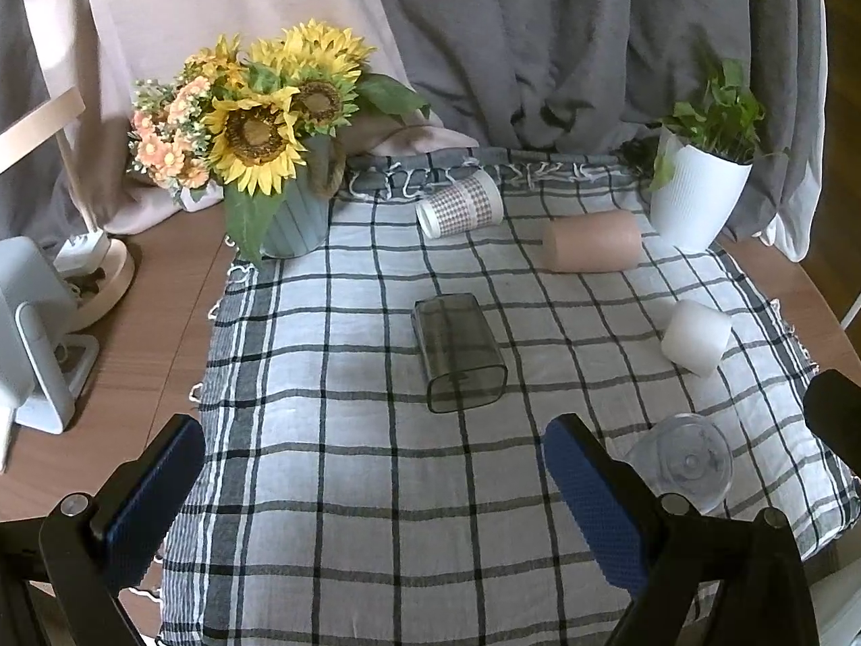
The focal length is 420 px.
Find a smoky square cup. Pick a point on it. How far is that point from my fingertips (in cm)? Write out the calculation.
Where the fingertips would meet: pixel (373, 407), depth ≈ 13.1 cm
Smoky square cup: pixel (460, 354), depth ≈ 32.1 cm
Ahead = object depth - fingertip depth = 32.1 - 13.1 = 19.0 cm
Right of the fingertips ≈ 6.8 cm
Down from the fingertips ≈ 0.9 cm
Distance = √(ahead² + right² + down²) = √(19.0² + 6.8² + 0.9²) = 20.2 cm
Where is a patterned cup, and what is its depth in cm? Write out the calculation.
Pixel: (460, 209)
Opposite edges: (416, 213), (499, 194)
Size in the image = √((499 - 416)² + (213 - 194)²) = 85 px
Real size ≈ 10.4 cm
Distance = focal length · real size / size in the image = 420 · 10.4 / 85 = 51.4 cm
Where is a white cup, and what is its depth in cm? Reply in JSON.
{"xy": [696, 337], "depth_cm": 30.4}
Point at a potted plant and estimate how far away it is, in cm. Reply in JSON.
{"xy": [700, 185], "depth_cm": 38.2}
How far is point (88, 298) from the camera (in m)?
0.46
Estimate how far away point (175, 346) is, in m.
0.43
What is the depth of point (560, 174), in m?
0.57
